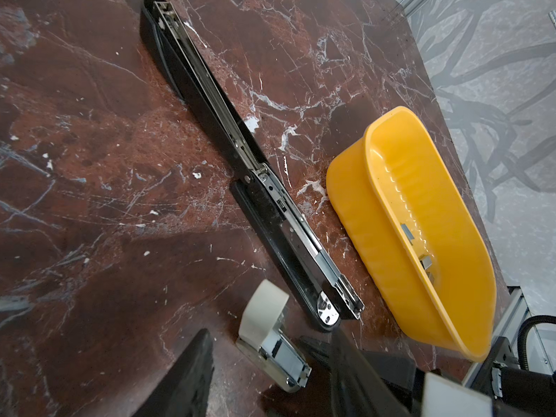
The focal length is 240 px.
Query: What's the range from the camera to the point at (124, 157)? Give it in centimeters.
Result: 15.7
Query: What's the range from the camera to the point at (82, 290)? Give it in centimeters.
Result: 12.8
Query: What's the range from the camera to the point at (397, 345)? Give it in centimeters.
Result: 26.9
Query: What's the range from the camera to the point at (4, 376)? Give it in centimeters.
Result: 10.5
